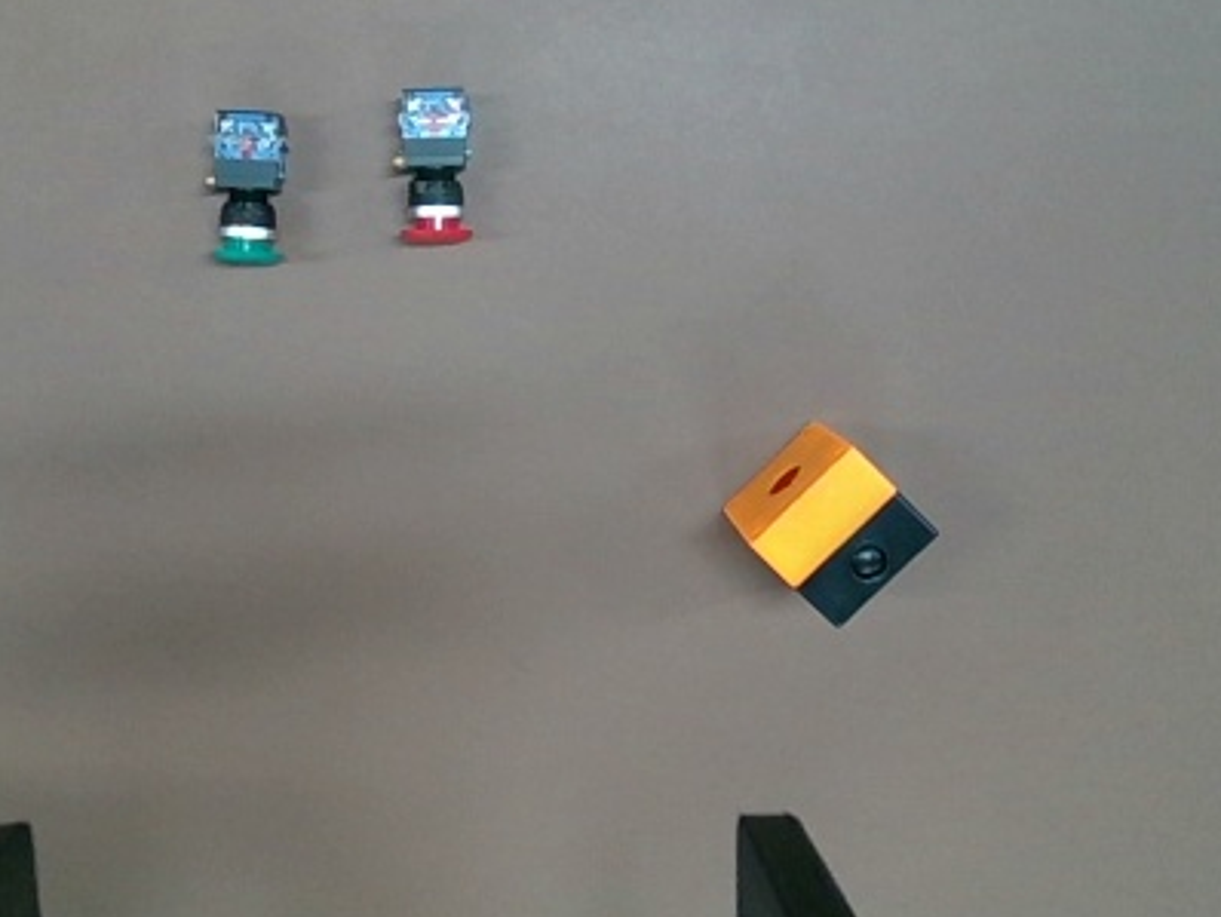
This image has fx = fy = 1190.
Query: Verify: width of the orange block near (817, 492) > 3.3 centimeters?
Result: yes
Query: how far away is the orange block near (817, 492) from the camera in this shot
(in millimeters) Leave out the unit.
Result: 597
